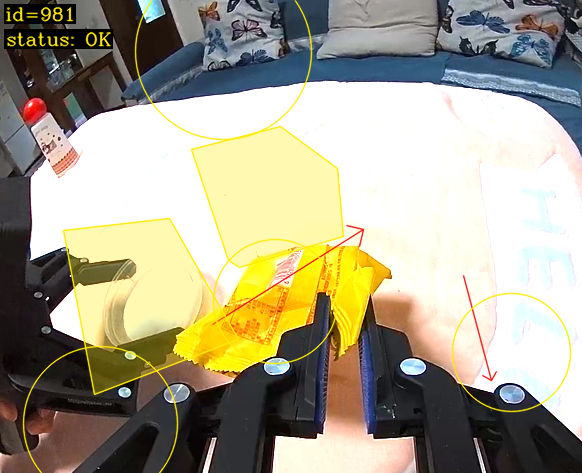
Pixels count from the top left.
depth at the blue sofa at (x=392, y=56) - 130 cm
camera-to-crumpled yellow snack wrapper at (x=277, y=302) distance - 14 cm
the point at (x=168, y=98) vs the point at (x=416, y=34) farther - The point at (x=168, y=98)
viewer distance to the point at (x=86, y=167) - 57 cm
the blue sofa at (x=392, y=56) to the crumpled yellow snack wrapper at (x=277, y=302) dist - 152 cm
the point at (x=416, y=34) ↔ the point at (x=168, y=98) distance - 142 cm
